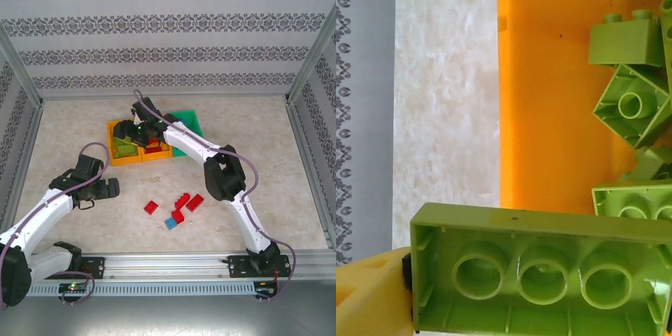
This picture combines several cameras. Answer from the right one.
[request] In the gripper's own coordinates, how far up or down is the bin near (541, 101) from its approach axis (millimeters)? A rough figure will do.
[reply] 21 mm up
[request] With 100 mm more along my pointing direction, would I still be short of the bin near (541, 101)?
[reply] No
